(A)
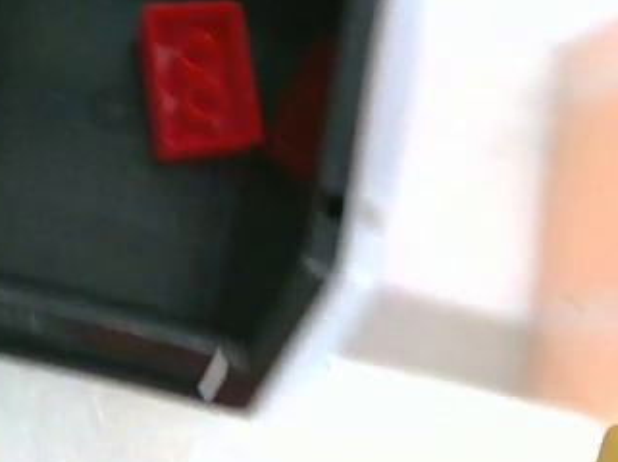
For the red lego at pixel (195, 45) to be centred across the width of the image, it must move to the right.
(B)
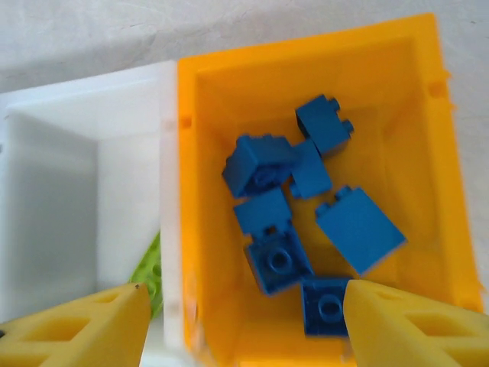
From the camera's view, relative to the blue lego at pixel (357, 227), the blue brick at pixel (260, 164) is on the left.
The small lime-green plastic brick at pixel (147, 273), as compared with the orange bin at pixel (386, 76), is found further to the left in the image.
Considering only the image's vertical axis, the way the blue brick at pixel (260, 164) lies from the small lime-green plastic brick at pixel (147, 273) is up.
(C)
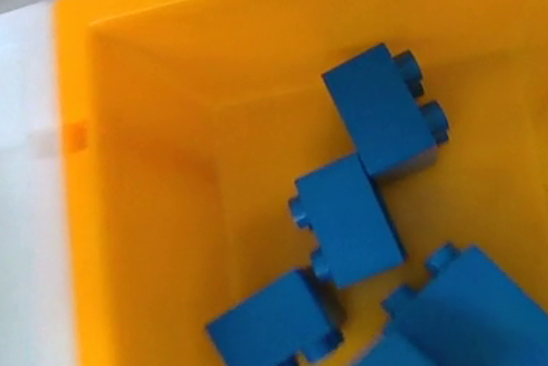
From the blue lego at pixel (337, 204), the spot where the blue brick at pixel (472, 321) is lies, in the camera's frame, 31 mm to the right, 28 mm down and 15 mm back.
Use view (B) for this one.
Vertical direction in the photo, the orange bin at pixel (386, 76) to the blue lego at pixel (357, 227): down.
